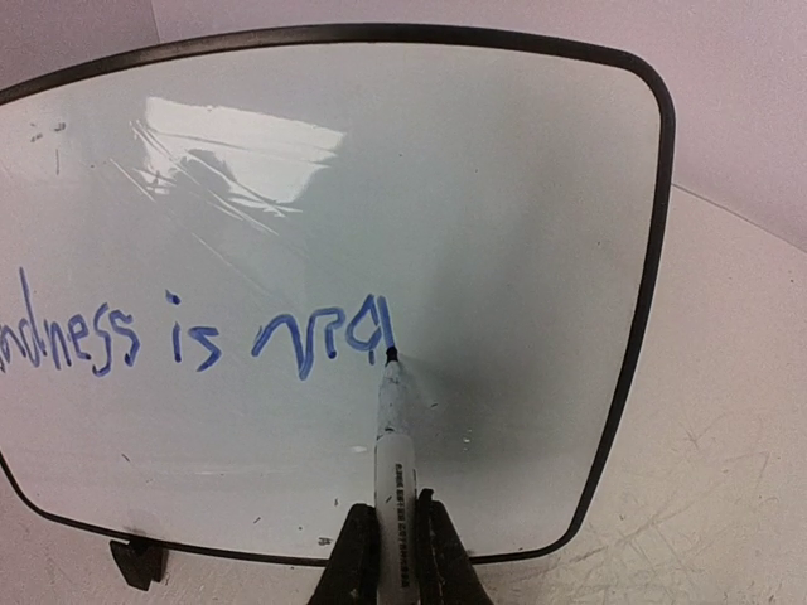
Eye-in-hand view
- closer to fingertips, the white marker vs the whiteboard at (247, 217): the white marker
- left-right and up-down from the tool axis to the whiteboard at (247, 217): 0.043 m left, 0.058 m up
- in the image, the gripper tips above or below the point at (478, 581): above
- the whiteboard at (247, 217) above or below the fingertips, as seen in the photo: above
